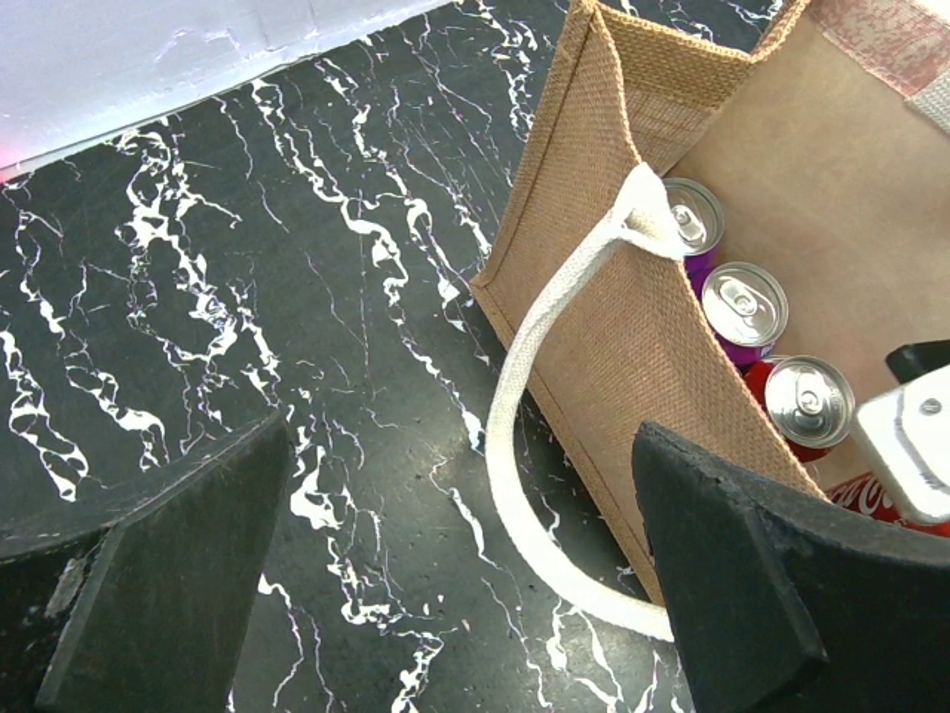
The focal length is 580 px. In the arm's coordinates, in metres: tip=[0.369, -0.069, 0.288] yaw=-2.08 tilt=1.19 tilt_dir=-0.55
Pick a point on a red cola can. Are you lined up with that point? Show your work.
Red cola can: pixel (806, 397)
Going straight down, the gripper lands at: (426, 509)
Offset right in the picture ≈ 0.212 m
Offset up in the picture ≈ 0.055 m
Picture right, in the arm's axes = (cos(yaw), sin(yaw)) = (cos(-2.08), sin(-2.08)) = (-0.487, -0.873)
Picture up, in the arm's axes = (-sin(yaw), cos(yaw)) = (0.873, -0.487)
Move = offset right × picture right + offset up × picture up = 0.212 × (-0.487, -0.873) + 0.055 × (0.873, -0.487) = (-0.055, -0.212) m
Target = tip + move = (0.369, -0.069) + (-0.055, -0.212) = (0.314, -0.281) m
Distance to move = √((-0.055)² + (-0.212)²) = 0.219 m
Lined up (within 0.02 m)? 0.219 ≥ 0.02, so no
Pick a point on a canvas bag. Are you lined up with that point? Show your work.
Canvas bag: pixel (820, 144)
Going straight down, the gripper lands at: (426, 509)
Offset right in the picture ≈ 0.191 m
Offset up in the picture ≈ 0.169 m
Picture right, in the arm's axes = (cos(yaw), sin(yaw)) = (cos(-2.08), sin(-2.08)) = (-0.487, -0.873)
Picture up, in the arm's axes = (-sin(yaw), cos(yaw)) = (0.873, -0.487)
Move = offset right × picture right + offset up × picture up = 0.191 × (-0.487, -0.873) + 0.169 × (0.873, -0.487) = (0.055, -0.249) m
Target = tip + move = (0.369, -0.069) + (0.055, -0.249) = (0.424, -0.318) m
Distance to move = √(0.055² + (-0.249)²) = 0.255 m
Lined up (within 0.02 m)? 0.255 ≥ 0.02, so no
